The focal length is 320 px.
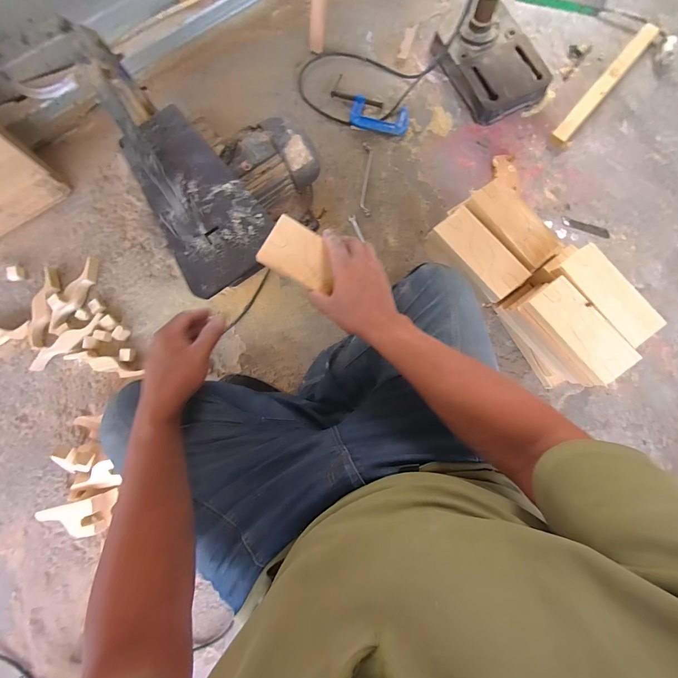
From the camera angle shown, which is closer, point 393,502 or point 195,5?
point 393,502

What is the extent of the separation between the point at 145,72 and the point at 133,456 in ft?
2.87

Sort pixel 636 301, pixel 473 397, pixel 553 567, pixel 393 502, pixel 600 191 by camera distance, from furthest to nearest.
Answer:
pixel 600 191, pixel 636 301, pixel 473 397, pixel 393 502, pixel 553 567

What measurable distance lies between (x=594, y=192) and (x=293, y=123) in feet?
2.19

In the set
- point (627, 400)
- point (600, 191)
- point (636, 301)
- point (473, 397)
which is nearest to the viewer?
point (473, 397)

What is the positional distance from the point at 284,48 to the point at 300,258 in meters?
0.69

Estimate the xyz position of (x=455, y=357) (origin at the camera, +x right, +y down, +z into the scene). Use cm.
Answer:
(13.7, 2.1, 38.0)

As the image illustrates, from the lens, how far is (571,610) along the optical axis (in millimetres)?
166

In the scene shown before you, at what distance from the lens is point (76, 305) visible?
28.12 inches

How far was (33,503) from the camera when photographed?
692mm

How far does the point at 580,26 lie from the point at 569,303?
773mm

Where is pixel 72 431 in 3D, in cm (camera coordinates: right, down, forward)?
(-58.4, 20.3, 70.9)

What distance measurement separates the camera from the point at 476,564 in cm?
20.8

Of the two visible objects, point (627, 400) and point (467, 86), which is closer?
point (627, 400)

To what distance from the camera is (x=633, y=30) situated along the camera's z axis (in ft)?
2.54

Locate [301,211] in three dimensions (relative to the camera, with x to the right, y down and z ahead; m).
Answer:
(-0.081, -0.280, 0.711)

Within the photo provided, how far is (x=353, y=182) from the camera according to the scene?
0.76 m

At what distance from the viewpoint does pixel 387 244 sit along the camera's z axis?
2.403ft

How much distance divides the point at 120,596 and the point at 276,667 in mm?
186

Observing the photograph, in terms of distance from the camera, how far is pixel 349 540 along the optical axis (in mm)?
279

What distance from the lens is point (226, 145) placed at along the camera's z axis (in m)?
0.60

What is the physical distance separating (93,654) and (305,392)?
42.0 cm

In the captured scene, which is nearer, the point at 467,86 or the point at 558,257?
the point at 558,257
